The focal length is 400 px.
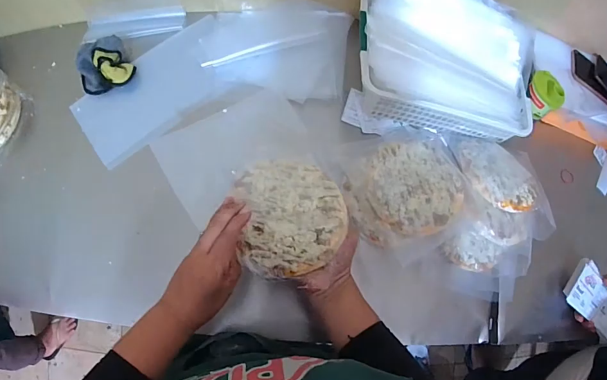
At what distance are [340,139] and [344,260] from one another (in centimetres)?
24.5

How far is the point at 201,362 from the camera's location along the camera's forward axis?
1.415 ft

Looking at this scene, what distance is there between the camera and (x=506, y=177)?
1.928 ft

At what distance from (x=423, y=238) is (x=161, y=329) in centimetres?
40.5

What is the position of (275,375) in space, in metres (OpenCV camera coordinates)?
(-0.017, 0.139, 0.274)

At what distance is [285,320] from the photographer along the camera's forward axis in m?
0.621

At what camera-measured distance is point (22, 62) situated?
0.649m

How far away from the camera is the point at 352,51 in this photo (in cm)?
71.4

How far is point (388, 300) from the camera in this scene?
56.8 centimetres

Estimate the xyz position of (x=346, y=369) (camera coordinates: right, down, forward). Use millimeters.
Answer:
(40, 144, 299)

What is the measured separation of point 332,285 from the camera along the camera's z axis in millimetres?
458

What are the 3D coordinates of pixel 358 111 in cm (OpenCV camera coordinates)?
(9.7, -13.4, 66.6)

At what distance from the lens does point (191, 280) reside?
1.261 feet

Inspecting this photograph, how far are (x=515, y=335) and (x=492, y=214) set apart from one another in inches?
8.55

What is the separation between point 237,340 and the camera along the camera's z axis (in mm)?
456

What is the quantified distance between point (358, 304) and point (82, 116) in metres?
0.556
